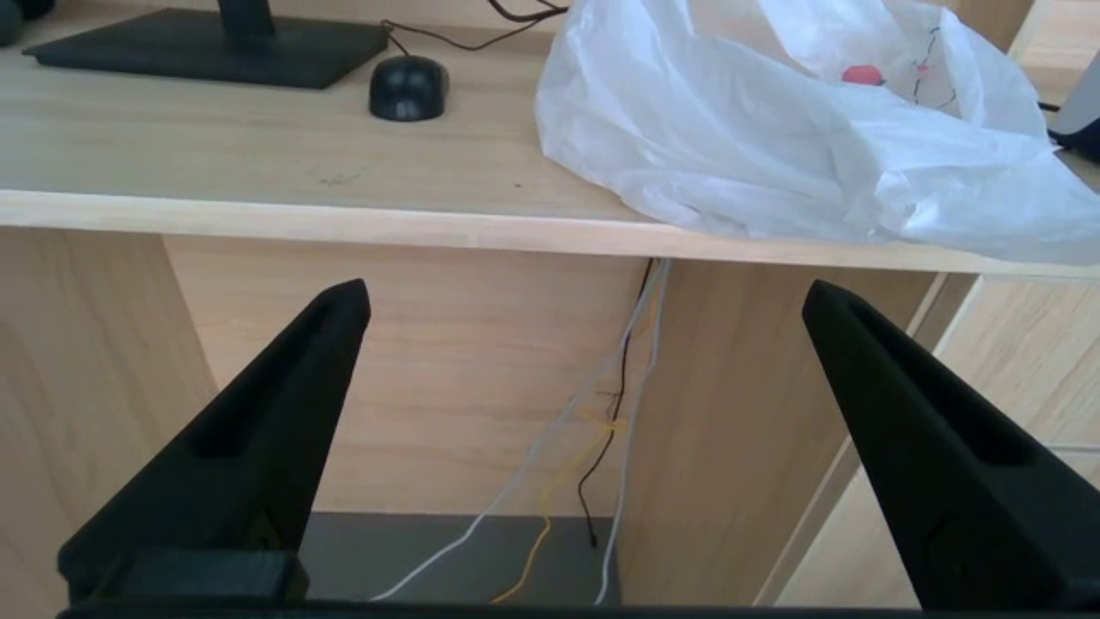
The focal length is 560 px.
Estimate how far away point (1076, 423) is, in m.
0.35
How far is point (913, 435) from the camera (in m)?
0.09
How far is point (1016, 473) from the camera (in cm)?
7.7
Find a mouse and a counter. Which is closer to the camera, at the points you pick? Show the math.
Mouse: at (409, 86), depth ~ 36.8 cm
Counter: at (258, 172), depth ~ 28.8 cm
Depths: 28.8 < 36.8
Answer: counter
